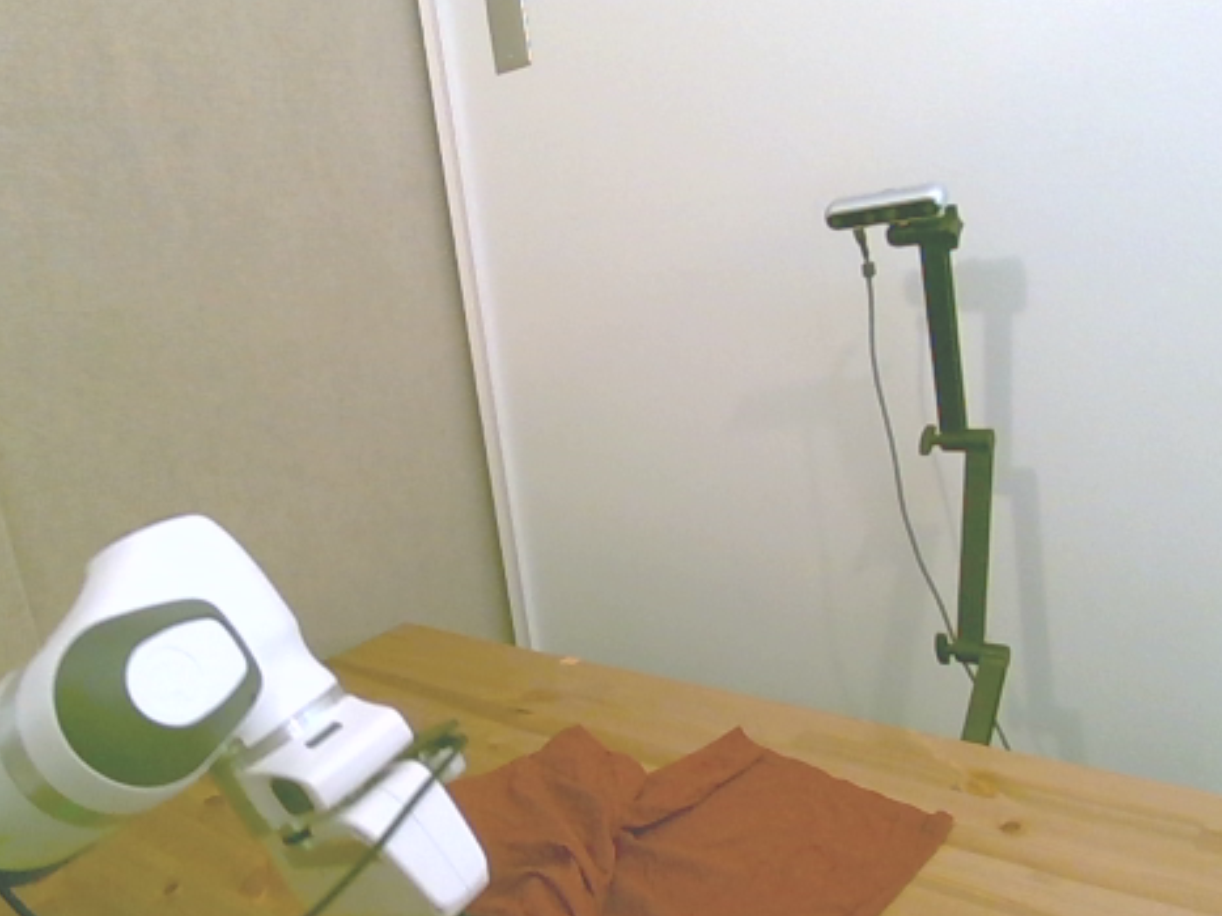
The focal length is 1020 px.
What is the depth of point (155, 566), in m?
0.530
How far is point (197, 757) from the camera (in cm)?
48.0
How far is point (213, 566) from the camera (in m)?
0.550
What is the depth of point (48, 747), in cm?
45.2
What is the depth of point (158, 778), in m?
0.466
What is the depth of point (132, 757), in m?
0.456
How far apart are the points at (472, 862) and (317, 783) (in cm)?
8.7
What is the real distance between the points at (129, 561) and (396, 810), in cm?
18.8
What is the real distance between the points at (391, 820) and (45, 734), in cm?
16.3
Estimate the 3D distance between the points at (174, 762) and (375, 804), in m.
0.099
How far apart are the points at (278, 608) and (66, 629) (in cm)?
11.5
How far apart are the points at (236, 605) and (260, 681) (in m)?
0.048
